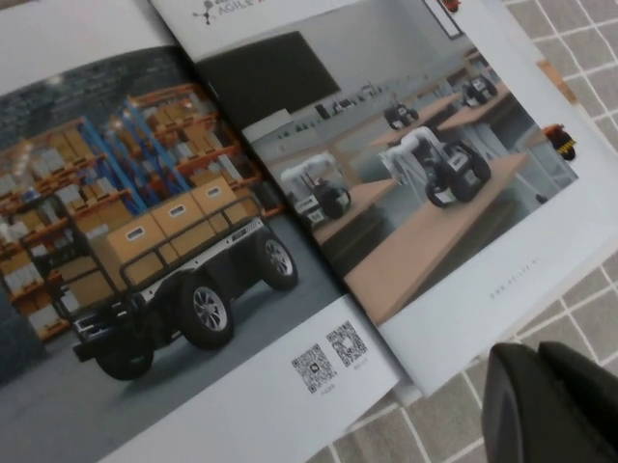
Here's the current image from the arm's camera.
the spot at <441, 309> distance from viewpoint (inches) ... 13.8
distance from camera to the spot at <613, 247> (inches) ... 16.7
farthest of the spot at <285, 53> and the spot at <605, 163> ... spot at <605, 163>
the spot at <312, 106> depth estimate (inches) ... 14.6
